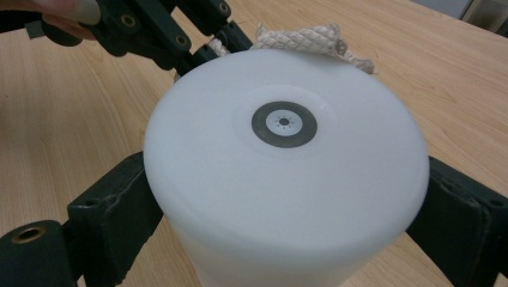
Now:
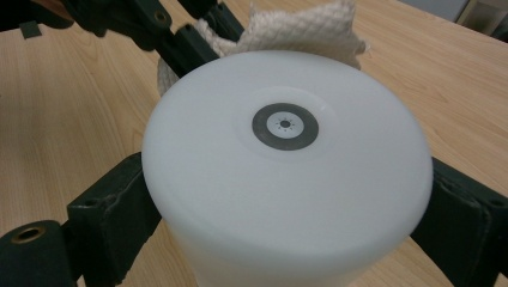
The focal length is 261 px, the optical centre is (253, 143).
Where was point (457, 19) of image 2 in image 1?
[462, 16]
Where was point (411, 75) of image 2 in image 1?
[418, 75]
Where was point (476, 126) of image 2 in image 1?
[485, 126]
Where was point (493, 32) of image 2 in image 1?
[498, 29]
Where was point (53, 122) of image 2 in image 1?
[60, 123]
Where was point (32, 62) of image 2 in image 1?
[39, 63]
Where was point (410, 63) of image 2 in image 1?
[417, 63]
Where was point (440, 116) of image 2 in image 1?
[448, 116]
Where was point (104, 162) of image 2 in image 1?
[112, 163]
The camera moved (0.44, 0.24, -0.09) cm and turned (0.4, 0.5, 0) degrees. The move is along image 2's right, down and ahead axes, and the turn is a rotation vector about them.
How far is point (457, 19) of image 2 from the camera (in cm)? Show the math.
Match in image 1: (462, 16)
Lens distortion: small
With the camera's turn undone = (462, 16) rotated by (-0.4, -0.5, 0) degrees = (458, 19)
Shift in x = 458 - 457 = 1 px, too small to triangulate
Estimated depth ≈ 126.7 cm
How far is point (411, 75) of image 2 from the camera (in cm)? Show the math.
Match in image 1: (418, 75)
Lens distortion: small
With the camera's turn undone = (418, 75) rotated by (-0.4, -0.5, 0) degrees = (415, 77)
Shift in x = 415 - 411 = 4 px, too small to triangulate
Estimated depth ≈ 30.0 cm
